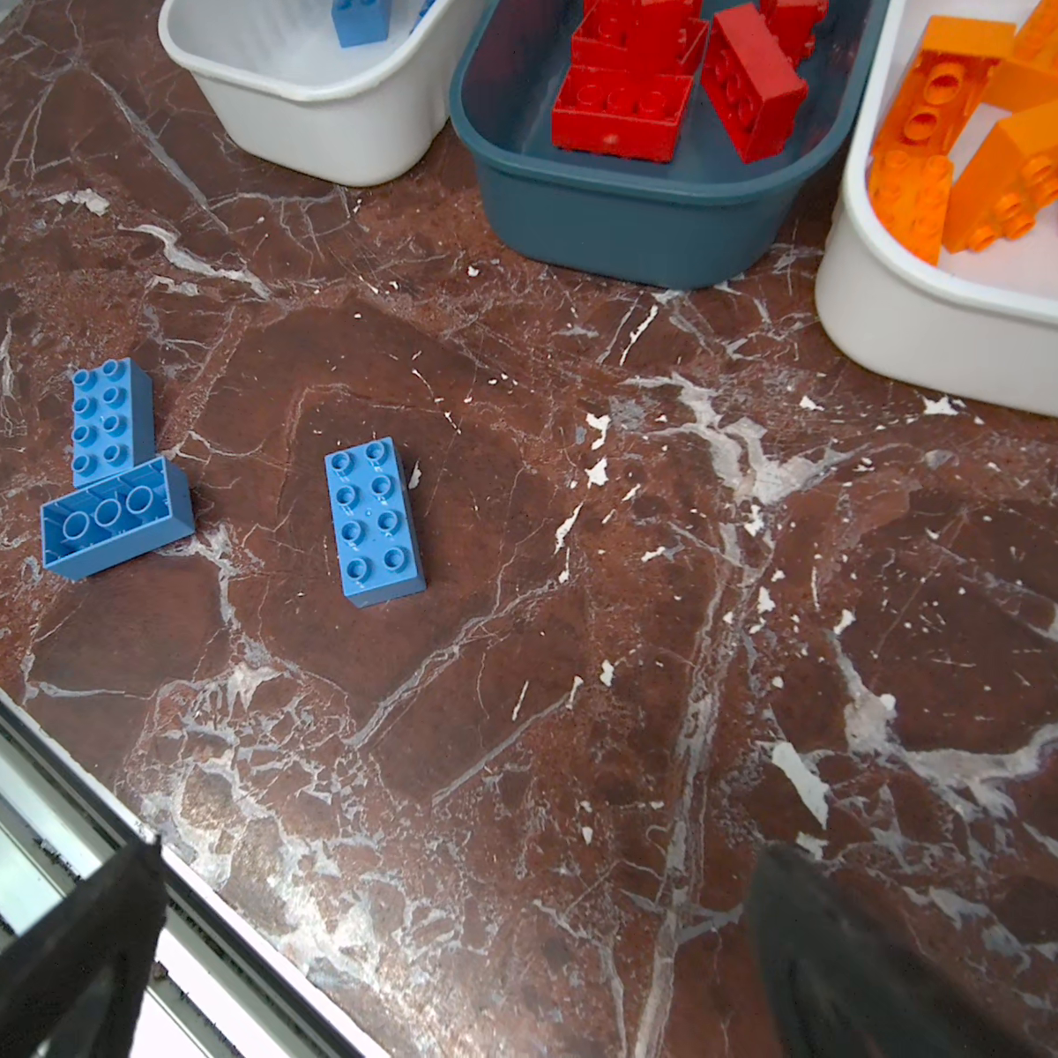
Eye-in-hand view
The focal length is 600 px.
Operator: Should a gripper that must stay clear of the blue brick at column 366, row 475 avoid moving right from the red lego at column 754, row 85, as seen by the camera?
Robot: no
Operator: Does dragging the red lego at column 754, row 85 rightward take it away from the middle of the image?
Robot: yes
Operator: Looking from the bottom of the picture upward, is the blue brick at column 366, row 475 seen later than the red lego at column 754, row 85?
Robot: no
